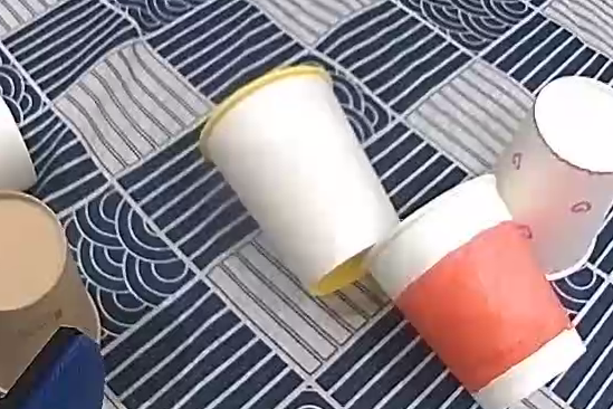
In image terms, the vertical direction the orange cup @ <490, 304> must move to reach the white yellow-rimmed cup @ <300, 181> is up.
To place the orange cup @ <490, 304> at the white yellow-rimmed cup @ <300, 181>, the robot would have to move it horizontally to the left in the image.
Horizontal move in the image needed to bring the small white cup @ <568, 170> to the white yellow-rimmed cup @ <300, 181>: left.
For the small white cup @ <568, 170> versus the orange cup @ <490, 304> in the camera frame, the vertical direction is up.
